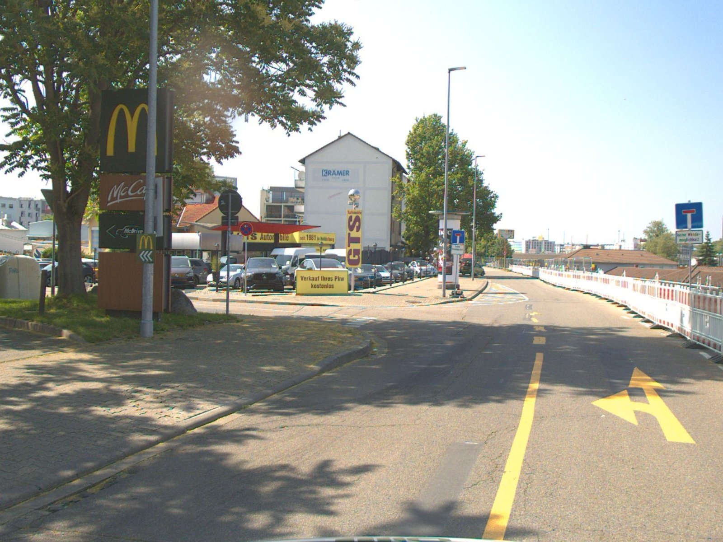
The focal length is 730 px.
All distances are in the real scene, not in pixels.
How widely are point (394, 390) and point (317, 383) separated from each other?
123 centimetres

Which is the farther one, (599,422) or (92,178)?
(92,178)

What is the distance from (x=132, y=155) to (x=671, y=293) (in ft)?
40.8

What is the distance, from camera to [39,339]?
11856 mm

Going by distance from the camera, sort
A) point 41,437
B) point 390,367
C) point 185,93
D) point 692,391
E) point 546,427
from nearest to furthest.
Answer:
1. point 41,437
2. point 546,427
3. point 692,391
4. point 390,367
5. point 185,93

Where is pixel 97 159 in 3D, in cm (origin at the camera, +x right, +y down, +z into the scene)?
(-545, -220, 1501)

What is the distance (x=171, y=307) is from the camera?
47.4ft

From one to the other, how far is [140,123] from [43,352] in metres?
5.29

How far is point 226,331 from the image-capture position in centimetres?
1447

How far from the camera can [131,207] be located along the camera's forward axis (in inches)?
562

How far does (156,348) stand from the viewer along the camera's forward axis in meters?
11.6

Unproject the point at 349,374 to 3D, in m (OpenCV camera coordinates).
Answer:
(-0.18, 1.45, 10.79)

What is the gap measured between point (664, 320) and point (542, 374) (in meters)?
8.68

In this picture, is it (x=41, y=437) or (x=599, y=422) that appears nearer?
(x=41, y=437)

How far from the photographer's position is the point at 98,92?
13179 mm

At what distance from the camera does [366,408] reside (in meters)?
8.27

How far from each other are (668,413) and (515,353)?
5215 mm

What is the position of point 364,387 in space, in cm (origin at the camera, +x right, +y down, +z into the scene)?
(4, 147, 962)

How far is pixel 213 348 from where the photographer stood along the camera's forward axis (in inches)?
468

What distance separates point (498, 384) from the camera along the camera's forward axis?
9892 mm

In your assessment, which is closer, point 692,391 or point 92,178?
point 692,391

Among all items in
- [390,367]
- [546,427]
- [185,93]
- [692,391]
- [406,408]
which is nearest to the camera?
[546,427]

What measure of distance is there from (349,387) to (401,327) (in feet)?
27.3
